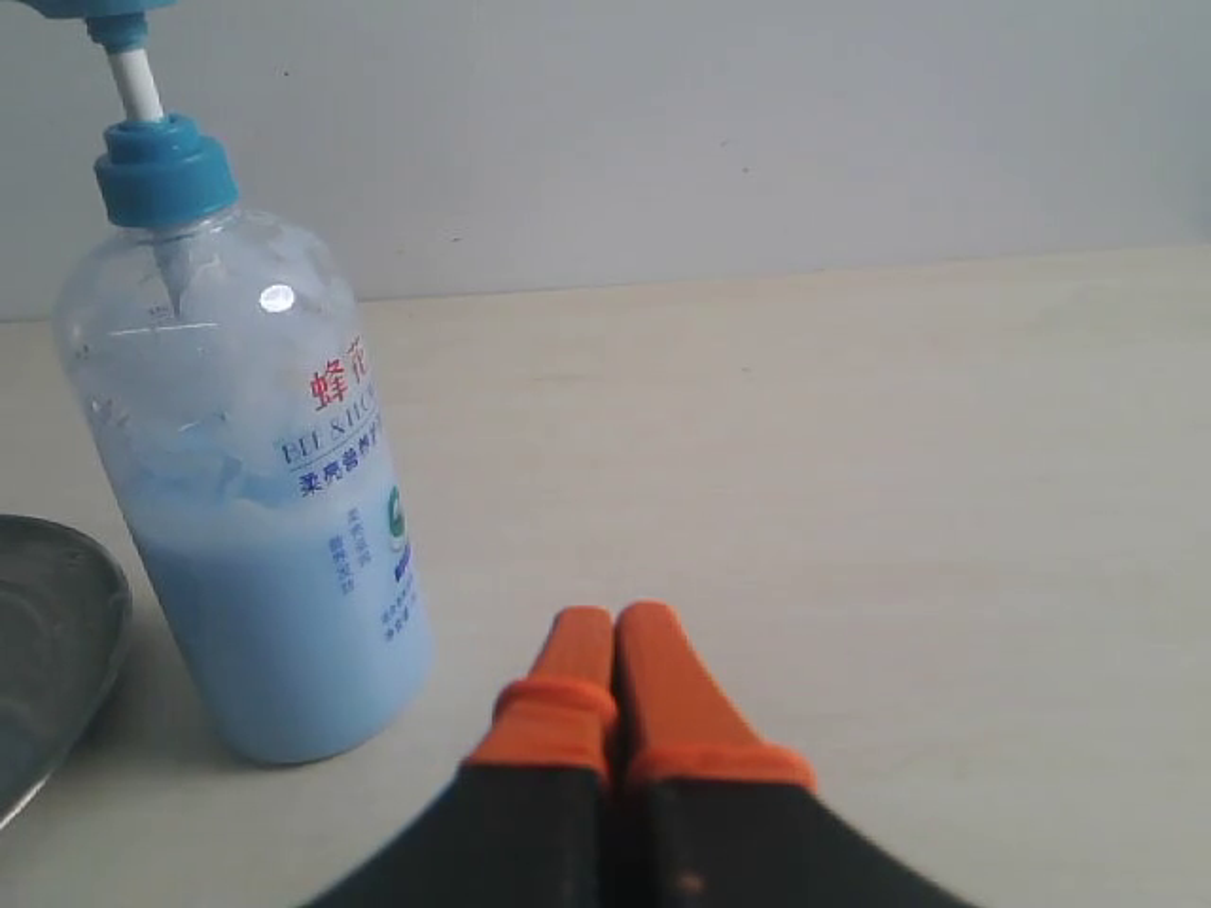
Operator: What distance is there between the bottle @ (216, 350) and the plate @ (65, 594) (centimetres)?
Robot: 24.0 centimetres
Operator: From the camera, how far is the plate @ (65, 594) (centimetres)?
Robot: 43.4 centimetres
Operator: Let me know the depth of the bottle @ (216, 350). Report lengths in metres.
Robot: 0.265 metres
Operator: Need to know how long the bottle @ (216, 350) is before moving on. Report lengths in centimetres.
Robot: 22.2 centimetres
